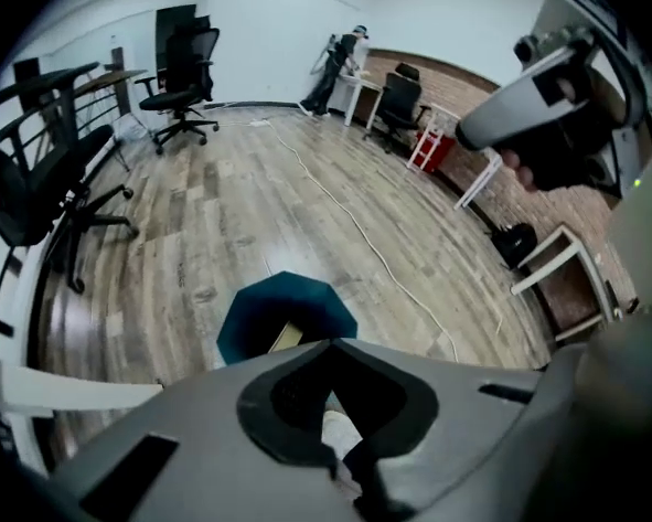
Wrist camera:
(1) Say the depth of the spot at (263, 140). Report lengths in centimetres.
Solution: 120 centimetres
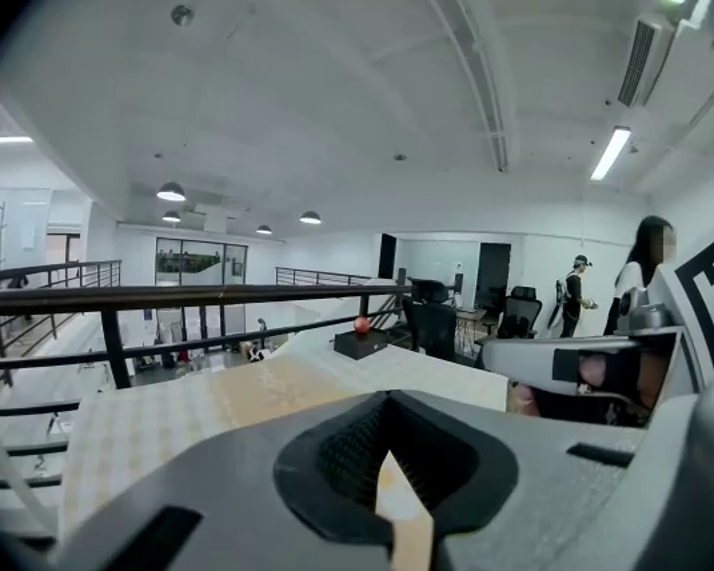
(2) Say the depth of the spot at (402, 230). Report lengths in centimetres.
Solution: 454 centimetres
